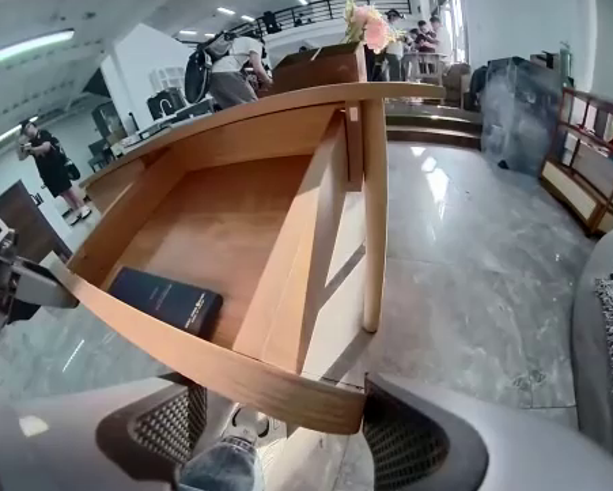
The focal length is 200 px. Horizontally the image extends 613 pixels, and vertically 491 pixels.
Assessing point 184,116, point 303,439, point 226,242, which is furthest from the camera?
point 184,116

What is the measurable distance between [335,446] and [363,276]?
419mm

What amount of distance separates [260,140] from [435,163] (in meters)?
1.372

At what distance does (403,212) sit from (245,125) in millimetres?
708

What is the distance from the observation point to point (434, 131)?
66.32 inches

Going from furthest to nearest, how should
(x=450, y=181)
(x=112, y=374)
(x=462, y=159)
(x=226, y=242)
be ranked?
(x=462, y=159)
(x=450, y=181)
(x=112, y=374)
(x=226, y=242)

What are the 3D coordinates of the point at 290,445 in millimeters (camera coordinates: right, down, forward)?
(-20, 348, 261)

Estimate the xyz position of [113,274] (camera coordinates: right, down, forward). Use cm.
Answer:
(-29.5, 3.5, 23.6)

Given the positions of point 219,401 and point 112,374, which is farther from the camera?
point 112,374

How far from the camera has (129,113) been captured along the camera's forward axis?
2.950 m

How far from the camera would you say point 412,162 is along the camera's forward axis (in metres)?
1.284

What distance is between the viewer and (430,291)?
499mm

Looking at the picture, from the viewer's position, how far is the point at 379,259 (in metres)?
0.341

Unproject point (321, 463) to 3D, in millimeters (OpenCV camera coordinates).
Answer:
(36, 361, 235)

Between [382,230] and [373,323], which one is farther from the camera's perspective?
[373,323]

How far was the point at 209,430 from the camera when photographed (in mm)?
285

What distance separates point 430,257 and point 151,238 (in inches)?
27.67

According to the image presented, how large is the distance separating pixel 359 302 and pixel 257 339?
46.1 cm

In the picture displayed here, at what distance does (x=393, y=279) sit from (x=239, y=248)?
1.543ft

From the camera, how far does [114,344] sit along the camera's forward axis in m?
0.483

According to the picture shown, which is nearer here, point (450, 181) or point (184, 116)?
point (450, 181)

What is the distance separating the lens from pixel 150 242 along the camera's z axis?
258 millimetres

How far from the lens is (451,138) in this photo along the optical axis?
1602mm
